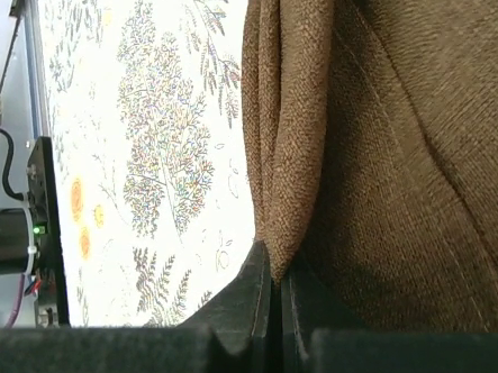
### Distance between end-effector fingertips and the cloth located at column 444, row 70, in metres? Format: JSON
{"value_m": 0.076}

